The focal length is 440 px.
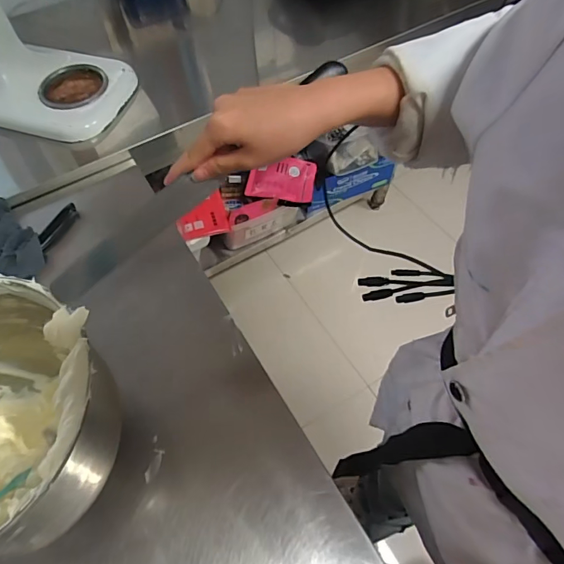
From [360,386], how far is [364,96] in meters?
1.135

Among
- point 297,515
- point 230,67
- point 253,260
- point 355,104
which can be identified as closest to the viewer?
point 355,104

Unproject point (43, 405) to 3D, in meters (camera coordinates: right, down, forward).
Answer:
(-0.289, 0.146, 0.503)

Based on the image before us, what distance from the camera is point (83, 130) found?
0.736 meters

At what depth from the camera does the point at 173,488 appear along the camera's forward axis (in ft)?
1.645

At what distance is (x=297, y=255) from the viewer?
158.0 cm

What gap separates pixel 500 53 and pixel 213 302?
1.436ft

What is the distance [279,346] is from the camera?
1.439 meters

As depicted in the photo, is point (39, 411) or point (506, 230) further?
point (39, 411)

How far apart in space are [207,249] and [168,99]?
1.594 ft

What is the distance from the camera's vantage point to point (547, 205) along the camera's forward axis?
24.8cm

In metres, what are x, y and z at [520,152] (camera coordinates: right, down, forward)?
(0.127, -0.073, 0.253)

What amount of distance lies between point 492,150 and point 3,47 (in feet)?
2.816

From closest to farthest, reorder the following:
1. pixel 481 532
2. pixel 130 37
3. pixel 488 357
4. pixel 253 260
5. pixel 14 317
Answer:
pixel 488 357 < pixel 481 532 < pixel 14 317 < pixel 130 37 < pixel 253 260

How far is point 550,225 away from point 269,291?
1280mm

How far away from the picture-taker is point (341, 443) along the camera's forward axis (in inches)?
51.25

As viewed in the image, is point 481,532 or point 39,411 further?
point 39,411

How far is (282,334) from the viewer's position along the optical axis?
146.1 cm

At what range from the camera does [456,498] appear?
1.329 feet

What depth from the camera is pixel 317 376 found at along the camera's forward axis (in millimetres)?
1395

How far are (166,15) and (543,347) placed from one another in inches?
47.48

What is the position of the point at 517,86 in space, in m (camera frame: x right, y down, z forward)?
(0.133, -0.115, 0.263)

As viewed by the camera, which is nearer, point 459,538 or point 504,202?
point 504,202
